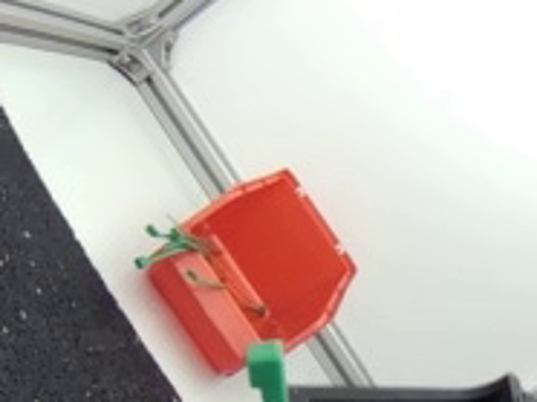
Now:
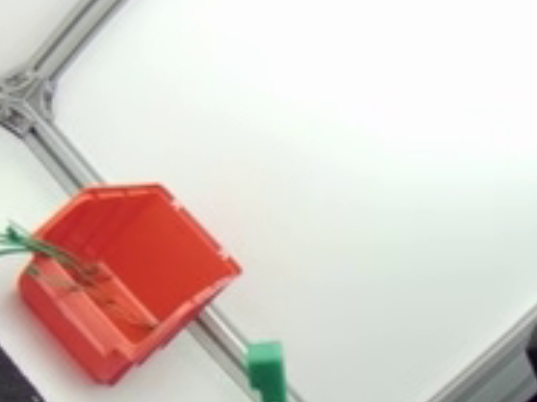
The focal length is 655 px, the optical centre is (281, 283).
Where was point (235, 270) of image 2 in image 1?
[350, 267]
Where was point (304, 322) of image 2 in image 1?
[399, 317]
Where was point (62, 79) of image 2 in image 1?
[186, 29]
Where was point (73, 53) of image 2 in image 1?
[204, 4]
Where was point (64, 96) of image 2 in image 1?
[186, 48]
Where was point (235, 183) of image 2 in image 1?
[354, 171]
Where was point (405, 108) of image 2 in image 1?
[534, 130]
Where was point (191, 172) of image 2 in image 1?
[311, 151]
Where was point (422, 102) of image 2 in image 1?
out of view
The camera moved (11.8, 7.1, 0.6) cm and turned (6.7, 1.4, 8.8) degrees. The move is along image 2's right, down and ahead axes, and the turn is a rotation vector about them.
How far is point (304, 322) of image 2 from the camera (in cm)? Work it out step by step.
Match in image 1: (399, 317)
Lens distortion: small
Corrected for the turn = (399, 317) rotated by (-6.7, -1.4, -8.8) degrees = (394, 377)
Disparity in x = 394 - 304 = 90 px
Pixels from centre = 394 - 281 = 113 px
Depth = (focal length * move right - pixels from centre * move ahead) / disparity = (655 * 11.8 - 113 * 0.6) / 90 = (7729 - 67.8) / 90 = 7661.2 / 90 = 85.1 cm
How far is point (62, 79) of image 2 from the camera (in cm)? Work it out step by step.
Match in image 1: (186, 29)
Lens distortion: too large to triangulate
Depth by eye ≈ 87.4 cm
